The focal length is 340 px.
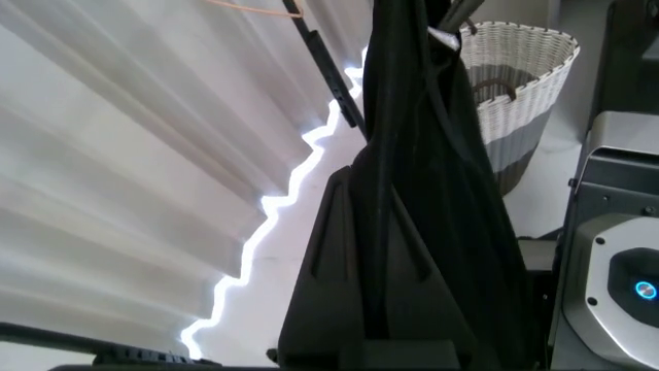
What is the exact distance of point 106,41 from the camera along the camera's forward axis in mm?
888

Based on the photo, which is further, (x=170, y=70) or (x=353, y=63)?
(x=353, y=63)

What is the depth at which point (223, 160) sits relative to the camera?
4.097ft

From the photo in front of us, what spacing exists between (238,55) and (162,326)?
3.362ft

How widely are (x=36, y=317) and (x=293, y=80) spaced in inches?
45.50

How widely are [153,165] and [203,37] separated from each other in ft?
1.460

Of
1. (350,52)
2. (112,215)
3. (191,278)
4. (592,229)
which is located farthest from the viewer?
(350,52)

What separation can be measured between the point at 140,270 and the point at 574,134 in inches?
59.99

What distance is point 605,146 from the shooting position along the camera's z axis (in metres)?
0.364

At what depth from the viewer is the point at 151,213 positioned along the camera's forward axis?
108.3cm

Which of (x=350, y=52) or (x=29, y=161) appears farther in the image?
(x=350, y=52)

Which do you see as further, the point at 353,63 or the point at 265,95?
the point at 353,63

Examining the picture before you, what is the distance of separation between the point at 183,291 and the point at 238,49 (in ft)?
2.954

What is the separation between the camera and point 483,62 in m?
1.028

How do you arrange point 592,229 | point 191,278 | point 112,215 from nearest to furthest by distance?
point 592,229 → point 112,215 → point 191,278

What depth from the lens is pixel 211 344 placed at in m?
1.255

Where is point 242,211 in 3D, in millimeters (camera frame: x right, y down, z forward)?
(-336, 99, 1343)

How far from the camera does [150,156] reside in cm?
104.6

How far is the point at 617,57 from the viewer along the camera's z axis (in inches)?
16.92

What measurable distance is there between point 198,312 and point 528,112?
50.51 inches

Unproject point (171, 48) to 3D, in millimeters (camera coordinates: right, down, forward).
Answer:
(-476, -425, 1022)

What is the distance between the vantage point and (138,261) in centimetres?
109.7

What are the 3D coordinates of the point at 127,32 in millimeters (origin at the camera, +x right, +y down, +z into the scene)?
(-552, -429, 920)
